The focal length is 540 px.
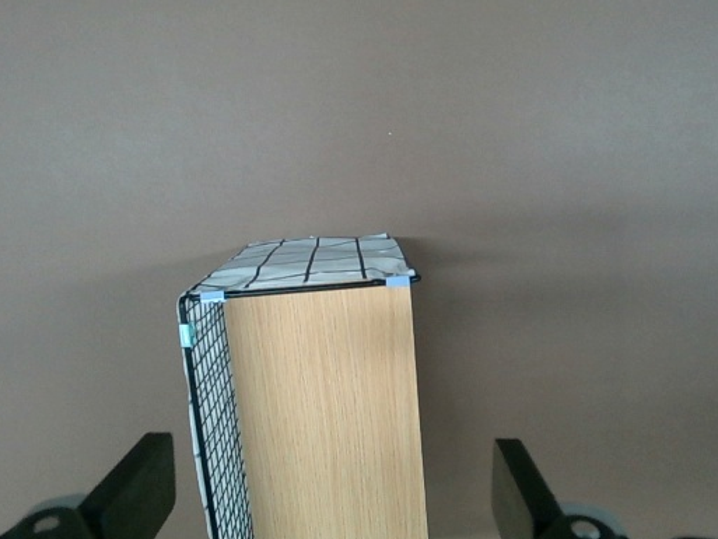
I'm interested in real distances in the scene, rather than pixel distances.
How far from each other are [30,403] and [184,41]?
1.340 ft

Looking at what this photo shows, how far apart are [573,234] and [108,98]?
0.49m

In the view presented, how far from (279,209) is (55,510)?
0.46 meters

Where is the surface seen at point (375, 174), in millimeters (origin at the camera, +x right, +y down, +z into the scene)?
(17, -96, 549)

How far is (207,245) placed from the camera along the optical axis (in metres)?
0.56

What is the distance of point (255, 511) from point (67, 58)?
1.495 ft

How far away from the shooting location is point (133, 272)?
559mm

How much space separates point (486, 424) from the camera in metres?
0.59

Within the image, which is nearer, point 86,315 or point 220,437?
point 220,437

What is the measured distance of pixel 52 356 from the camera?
1.872ft

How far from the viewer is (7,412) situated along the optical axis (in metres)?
0.58

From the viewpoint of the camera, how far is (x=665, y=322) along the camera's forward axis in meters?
0.57

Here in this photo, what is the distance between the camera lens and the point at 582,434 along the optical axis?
594 millimetres

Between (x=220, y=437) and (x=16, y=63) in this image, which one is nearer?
(x=220, y=437)

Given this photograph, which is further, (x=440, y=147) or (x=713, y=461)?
(x=713, y=461)

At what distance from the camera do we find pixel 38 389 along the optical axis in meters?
0.58

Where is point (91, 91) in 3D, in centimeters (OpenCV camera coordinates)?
(-26.2, -17.5, 53.3)

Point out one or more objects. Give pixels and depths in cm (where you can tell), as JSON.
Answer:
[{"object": "wooden shelf", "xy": [324, 433], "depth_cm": 41.2}, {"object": "wire-mesh rack", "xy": [219, 455]}]
